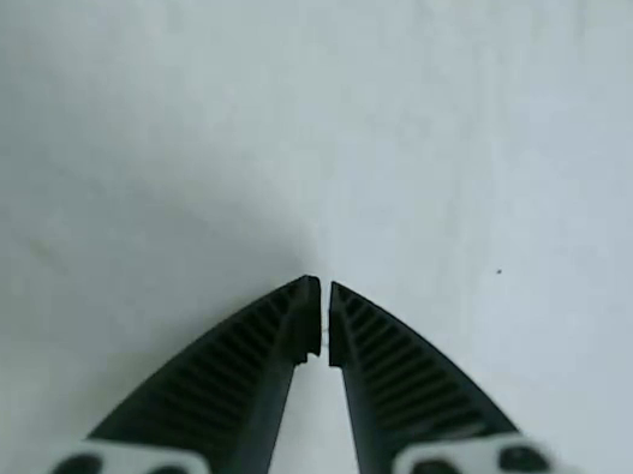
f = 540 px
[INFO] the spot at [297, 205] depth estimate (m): 0.130
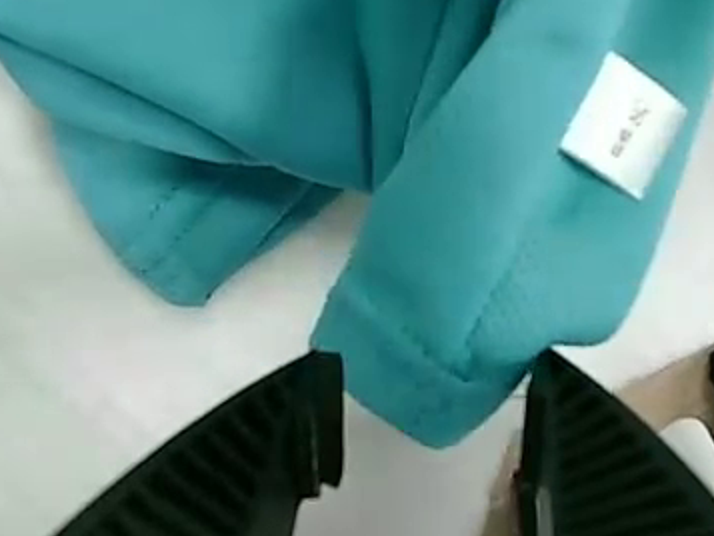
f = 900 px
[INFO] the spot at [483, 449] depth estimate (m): 0.210
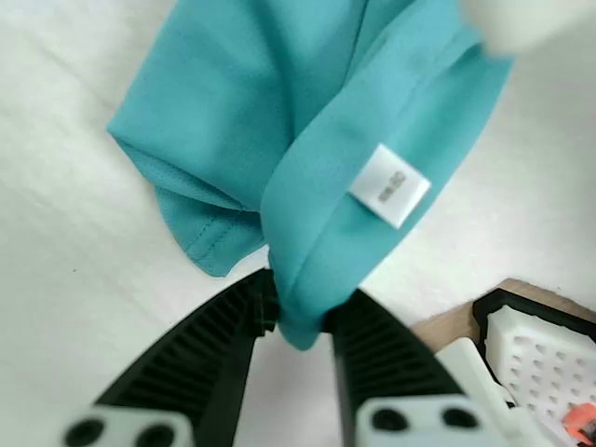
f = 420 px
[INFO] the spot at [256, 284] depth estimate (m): 0.126
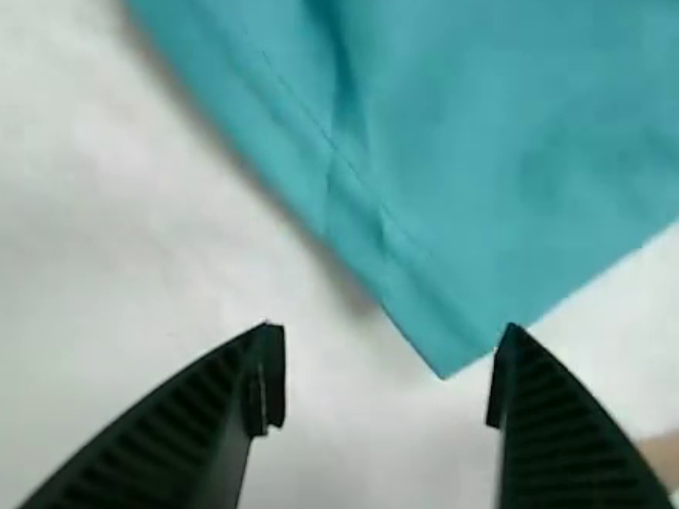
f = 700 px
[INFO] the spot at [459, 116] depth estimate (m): 0.187
